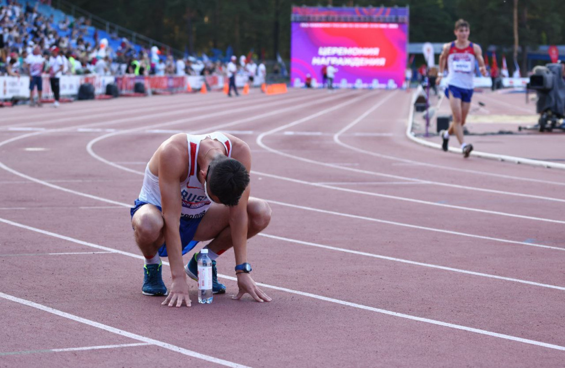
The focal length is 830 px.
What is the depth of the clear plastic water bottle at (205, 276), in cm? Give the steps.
Edges: (204, 248), (205, 303)
Actual size ≈ 37.3 cm
Size in the image = √((205 - 204)² + (303 - 248)²) = 55 px
Distance from the camera = focal length × actual size / size in the image = 830 × 37.3 / 55 = 562.9 cm
